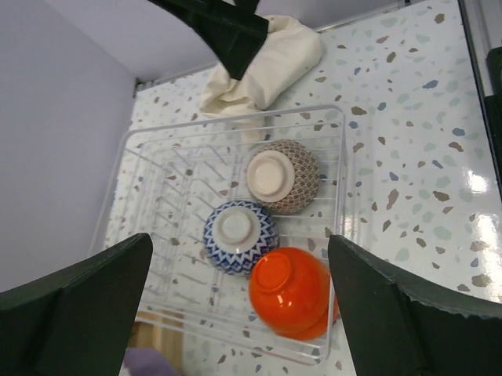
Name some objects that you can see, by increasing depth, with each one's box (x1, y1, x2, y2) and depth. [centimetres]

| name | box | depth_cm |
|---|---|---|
| orange bowl | [249, 248, 331, 336] | 35.2 |
| orange bowl | [284, 299, 338, 341] | 36.1 |
| blue and white bowl | [203, 200, 279, 276] | 41.5 |
| brown patterned bowl | [246, 139, 320, 215] | 41.5 |
| white cloth | [199, 16, 324, 143] | 54.4 |
| white wire dish rack | [92, 105, 347, 365] | 63.6 |

